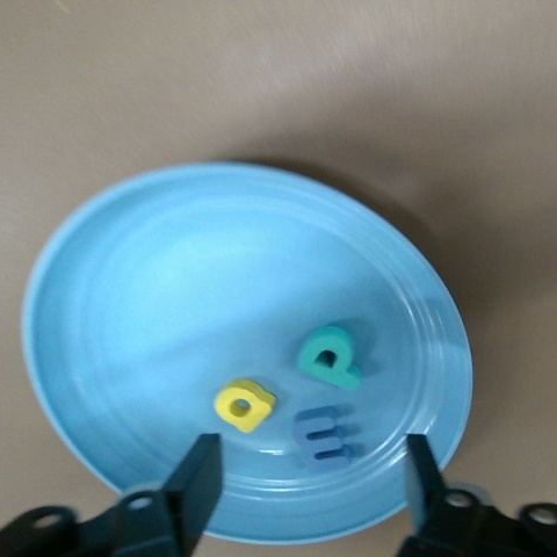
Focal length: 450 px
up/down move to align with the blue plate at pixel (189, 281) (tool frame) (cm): 6 up
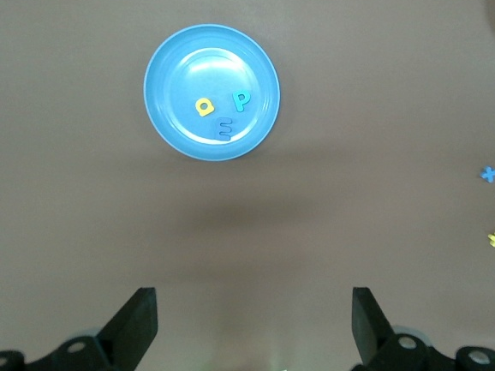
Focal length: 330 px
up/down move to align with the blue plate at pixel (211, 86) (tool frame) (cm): 16 up
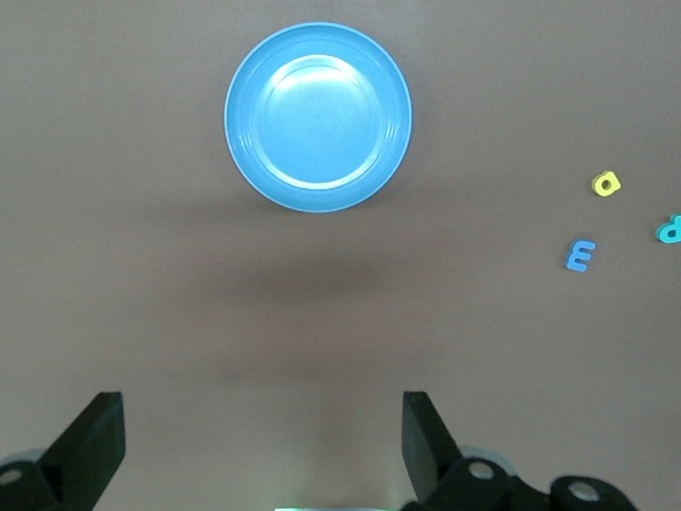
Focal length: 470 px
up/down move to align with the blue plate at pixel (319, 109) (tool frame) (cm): 16 up
